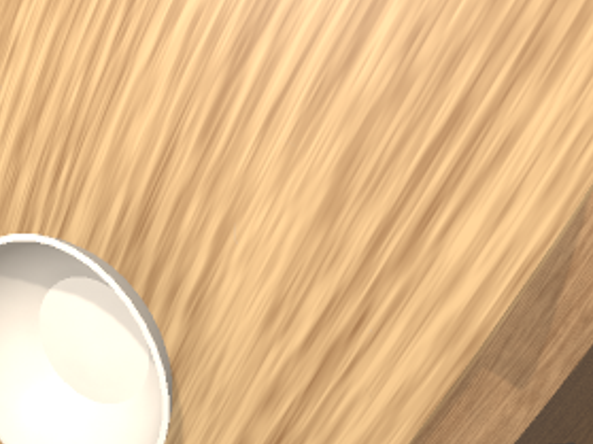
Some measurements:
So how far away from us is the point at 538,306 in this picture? 1.098 m
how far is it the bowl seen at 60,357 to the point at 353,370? 0.148 m
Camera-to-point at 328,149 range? 0.256 m
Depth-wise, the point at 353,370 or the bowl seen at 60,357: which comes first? the point at 353,370
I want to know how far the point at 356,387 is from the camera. 0.275 m
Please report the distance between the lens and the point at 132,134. 0.283 m
